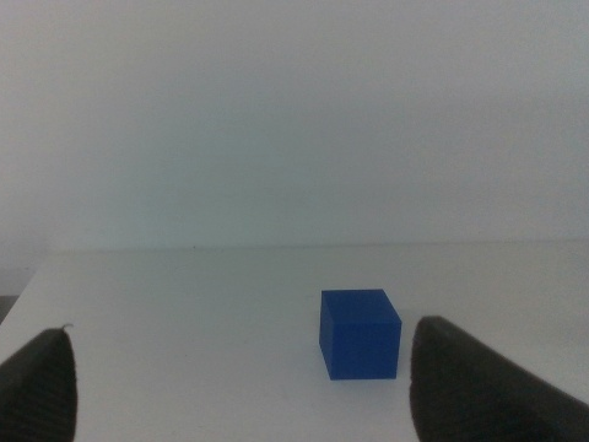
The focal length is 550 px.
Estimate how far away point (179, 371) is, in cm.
44.4
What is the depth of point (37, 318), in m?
0.524
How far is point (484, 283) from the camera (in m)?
0.565
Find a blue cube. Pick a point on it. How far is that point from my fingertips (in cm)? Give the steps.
Where the fingertips would meet: pixel (242, 366), depth ≈ 11.9 cm
Blue cube: pixel (360, 318), depth ≈ 41.5 cm
Ahead = object depth - fingertip depth = 41.5 - 11.9 = 29.6 cm
Right of the fingertips ≈ 9.8 cm
Down from the fingertips ≈ 4.2 cm
Straight-line distance = sqrt(ahead^2 + right^2 + down^2) = sqrt(29.6^2 + 9.8^2 + 4.2^2) = 31.5 cm
